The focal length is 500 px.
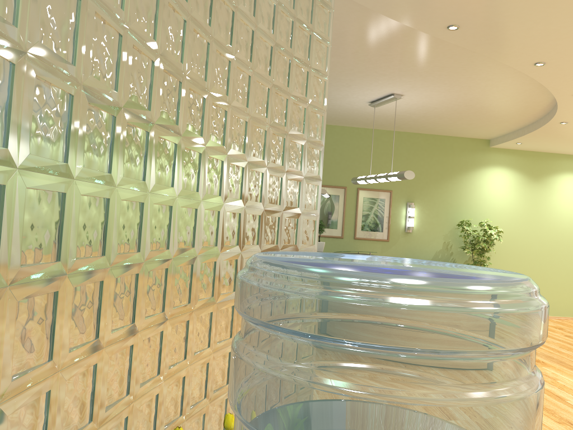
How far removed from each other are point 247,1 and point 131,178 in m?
1.15

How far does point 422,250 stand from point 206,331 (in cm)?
838

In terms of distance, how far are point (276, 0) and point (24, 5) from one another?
1711 mm

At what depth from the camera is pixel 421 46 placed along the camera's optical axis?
206 inches

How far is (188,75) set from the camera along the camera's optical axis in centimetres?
165

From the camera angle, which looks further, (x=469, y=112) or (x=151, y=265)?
(x=469, y=112)

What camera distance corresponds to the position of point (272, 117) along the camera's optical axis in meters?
2.39

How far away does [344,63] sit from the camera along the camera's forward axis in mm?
5945

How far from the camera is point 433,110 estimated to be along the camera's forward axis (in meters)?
7.87

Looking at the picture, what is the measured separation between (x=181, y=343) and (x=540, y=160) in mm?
10082

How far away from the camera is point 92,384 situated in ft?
3.92

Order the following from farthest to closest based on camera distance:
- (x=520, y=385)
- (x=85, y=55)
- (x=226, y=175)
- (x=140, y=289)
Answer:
(x=226, y=175) → (x=140, y=289) → (x=85, y=55) → (x=520, y=385)

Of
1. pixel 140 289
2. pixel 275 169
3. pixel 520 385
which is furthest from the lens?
pixel 275 169

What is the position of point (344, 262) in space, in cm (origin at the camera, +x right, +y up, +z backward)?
(6, -5, -47)

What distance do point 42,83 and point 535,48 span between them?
4890mm

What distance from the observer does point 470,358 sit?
1.23 feet

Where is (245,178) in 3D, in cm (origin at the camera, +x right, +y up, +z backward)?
(-18, 16, -218)

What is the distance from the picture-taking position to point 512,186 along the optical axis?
997 centimetres

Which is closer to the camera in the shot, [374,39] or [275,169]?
[275,169]

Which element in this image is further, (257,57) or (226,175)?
(257,57)

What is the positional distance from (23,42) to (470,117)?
8.23 m

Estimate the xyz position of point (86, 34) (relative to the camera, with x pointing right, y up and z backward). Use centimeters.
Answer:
(-42, 38, -105)

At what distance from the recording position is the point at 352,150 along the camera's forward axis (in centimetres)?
962
